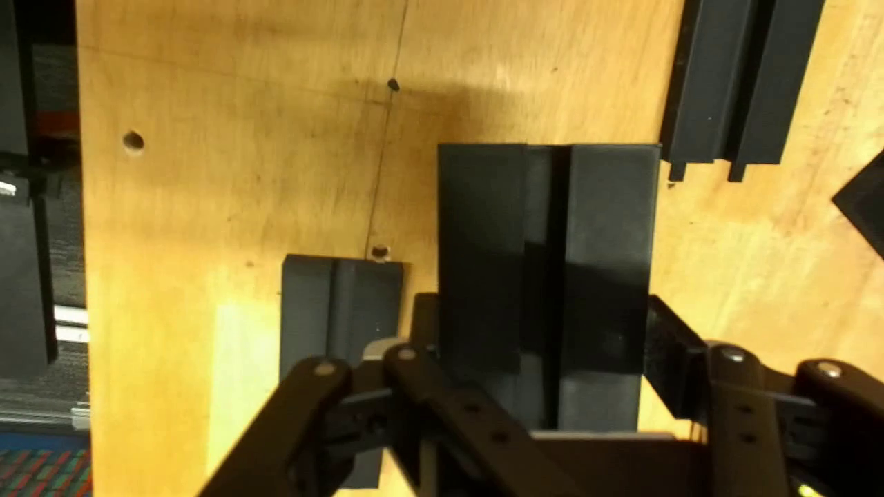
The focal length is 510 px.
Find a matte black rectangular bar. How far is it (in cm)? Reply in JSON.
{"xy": [612, 197], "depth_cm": 14.1}
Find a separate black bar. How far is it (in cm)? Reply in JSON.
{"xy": [698, 67], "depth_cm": 25.7}
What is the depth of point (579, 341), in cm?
14.9
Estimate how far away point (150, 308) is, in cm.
27.9
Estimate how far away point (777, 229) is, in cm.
30.3
